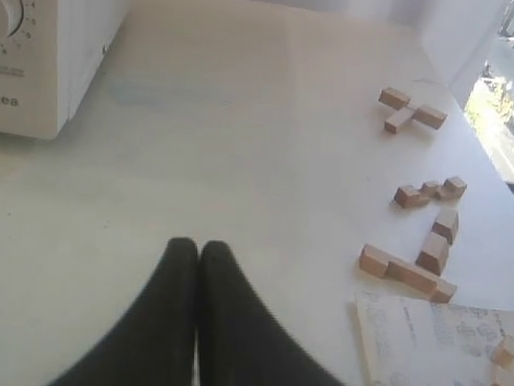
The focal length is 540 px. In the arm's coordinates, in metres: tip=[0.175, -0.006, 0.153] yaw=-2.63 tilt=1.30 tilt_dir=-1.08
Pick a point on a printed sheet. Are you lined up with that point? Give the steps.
Printed sheet: pixel (464, 345)
Going straight down, the gripper lands: below the image
Gap right in the image ≈ 0.163 m
Gap up in the image ≈ 0.093 m
Image right, in the arm's axes = (cos(yaw), sin(yaw)) = (cos(-2.63), sin(-2.63)) = (-0.872, -0.490)
Image up, in the arm's axes = (-sin(yaw), cos(yaw)) = (0.490, -0.872)
Move = gap right × image right + gap up × image up = 0.163 × (-0.872, -0.490) + 0.093 × (0.490, -0.872) = (-0.097, -0.161) m
New position = tip + move = (0.175, -0.006) + (-0.097, -0.161) = (0.078, -0.167) m
Distance to move = √((-0.097)² + (-0.161)²) = 0.188 m
Lined up (within 0.02 m)? 0.188 ≥ 0.02, so no
